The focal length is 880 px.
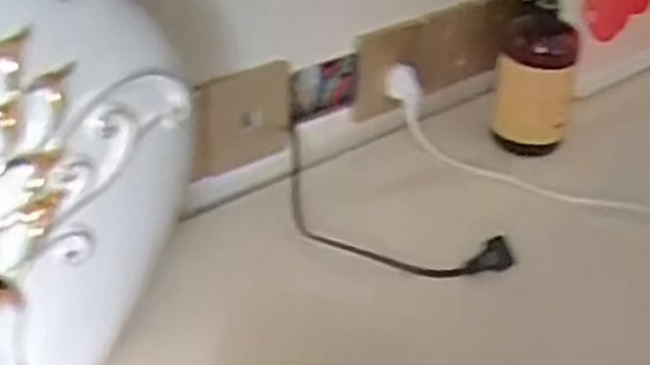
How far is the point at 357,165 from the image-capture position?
0.861 m

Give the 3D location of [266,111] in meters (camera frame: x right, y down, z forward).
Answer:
(-0.051, -0.062, 0.777)

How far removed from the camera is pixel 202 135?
0.753m

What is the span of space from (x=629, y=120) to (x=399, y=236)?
330 millimetres

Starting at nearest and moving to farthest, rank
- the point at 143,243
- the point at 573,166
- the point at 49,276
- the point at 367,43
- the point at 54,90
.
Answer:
the point at 54,90
the point at 49,276
the point at 143,243
the point at 367,43
the point at 573,166

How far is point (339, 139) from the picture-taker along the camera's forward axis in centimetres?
87.5

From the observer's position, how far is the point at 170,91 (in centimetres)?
52.9

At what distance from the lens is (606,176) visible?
1.077 metres

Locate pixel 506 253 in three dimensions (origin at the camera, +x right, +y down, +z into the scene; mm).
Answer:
(146, 58, 709)

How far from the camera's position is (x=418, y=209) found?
856 mm

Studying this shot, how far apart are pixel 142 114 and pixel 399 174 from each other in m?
0.385

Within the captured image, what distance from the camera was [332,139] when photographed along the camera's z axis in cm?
87.0

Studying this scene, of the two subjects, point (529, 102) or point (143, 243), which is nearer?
point (143, 243)

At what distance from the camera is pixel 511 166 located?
85.5 cm

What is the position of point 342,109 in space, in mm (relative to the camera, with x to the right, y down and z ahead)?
(18, -72, 868)

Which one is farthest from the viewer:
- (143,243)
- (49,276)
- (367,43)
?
(367,43)

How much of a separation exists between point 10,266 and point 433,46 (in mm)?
518

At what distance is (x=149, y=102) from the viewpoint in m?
0.524

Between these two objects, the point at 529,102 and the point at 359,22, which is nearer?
the point at 529,102

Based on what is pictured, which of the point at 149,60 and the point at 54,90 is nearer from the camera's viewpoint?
the point at 54,90

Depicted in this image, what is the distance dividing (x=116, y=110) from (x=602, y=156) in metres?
0.685

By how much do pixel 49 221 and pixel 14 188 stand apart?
2.5 centimetres

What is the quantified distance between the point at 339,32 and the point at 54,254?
65.1 cm
